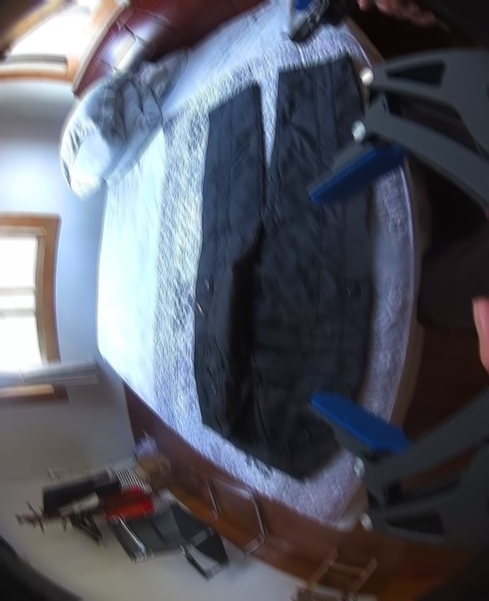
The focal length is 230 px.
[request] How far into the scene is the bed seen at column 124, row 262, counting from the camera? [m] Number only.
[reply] 1.072
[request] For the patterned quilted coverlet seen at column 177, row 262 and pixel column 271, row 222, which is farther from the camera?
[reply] patterned quilted coverlet seen at column 177, row 262
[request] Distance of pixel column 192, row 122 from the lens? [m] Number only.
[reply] 0.661
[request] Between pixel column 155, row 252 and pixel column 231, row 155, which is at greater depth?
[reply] pixel column 155, row 252
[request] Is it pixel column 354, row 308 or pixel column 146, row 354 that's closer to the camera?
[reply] pixel column 354, row 308
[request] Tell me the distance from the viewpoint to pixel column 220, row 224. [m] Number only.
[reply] 0.555
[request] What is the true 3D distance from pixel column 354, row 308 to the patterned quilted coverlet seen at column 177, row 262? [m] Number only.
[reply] 0.559
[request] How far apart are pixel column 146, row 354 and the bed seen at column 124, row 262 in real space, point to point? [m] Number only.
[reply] 0.507
